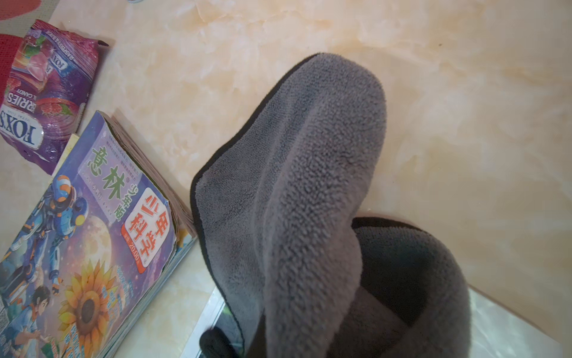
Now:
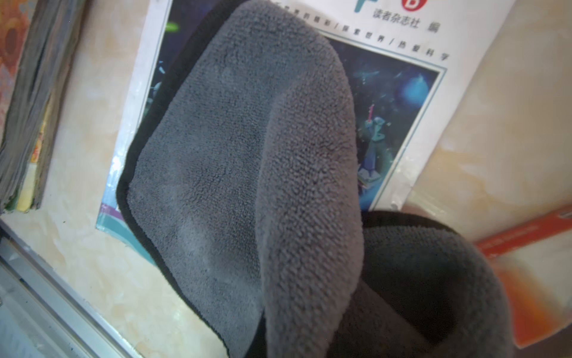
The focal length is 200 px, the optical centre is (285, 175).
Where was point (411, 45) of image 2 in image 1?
out of view
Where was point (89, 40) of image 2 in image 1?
[149, 317]
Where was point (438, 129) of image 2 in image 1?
out of view
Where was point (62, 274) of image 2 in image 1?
out of view
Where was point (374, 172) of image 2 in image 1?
out of view
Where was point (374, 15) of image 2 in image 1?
out of view
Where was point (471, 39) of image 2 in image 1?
out of view
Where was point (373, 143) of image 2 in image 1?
out of view
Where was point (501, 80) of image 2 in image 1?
out of view
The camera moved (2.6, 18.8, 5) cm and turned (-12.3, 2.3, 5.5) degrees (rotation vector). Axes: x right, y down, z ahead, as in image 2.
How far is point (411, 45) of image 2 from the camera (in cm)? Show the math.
Match in image 1: out of view, so can't triangulate
Estimated depth ≈ 10.2 cm
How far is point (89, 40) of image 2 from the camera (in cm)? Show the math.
Match in image 1: (149, 317)
Lens distortion: small, but non-square pixels can throw off triangulation
Estimated depth ≈ 15.3 cm
